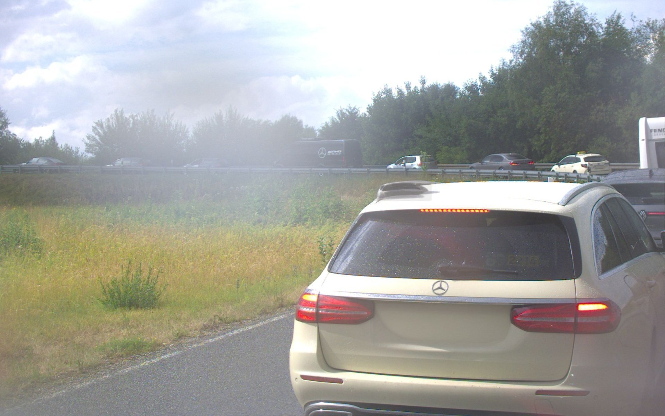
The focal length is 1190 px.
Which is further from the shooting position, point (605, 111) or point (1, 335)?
point (605, 111)

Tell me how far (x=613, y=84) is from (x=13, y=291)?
66.2 m

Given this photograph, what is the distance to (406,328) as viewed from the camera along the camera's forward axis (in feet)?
18.6

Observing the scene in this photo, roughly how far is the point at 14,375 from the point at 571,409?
18.5ft

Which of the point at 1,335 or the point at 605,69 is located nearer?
the point at 1,335

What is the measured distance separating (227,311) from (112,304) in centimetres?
168

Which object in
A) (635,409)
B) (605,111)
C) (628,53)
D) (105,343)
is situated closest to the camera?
(635,409)

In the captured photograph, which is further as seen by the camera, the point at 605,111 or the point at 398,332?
the point at 605,111

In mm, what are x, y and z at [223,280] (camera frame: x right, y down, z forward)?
(-1636, 1161, 18124)

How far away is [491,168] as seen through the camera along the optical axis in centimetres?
6677

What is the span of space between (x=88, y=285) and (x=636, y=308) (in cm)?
1193

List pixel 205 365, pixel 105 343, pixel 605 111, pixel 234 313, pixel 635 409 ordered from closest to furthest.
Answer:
pixel 635 409 < pixel 205 365 < pixel 105 343 < pixel 234 313 < pixel 605 111

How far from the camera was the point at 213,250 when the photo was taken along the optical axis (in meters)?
22.6

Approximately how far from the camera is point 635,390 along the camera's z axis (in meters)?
5.46

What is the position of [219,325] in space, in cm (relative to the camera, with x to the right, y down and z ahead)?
(-113, 123, 1209)

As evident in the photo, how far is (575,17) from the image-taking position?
79724 mm

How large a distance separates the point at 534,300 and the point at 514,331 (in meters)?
0.17

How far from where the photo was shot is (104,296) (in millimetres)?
15564

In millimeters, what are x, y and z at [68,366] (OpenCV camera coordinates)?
(-2194, 1355, 9963)

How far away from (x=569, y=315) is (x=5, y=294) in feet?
36.6

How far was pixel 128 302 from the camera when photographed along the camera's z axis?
14436mm

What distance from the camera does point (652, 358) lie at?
5.85 metres

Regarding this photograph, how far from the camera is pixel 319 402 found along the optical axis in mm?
5757
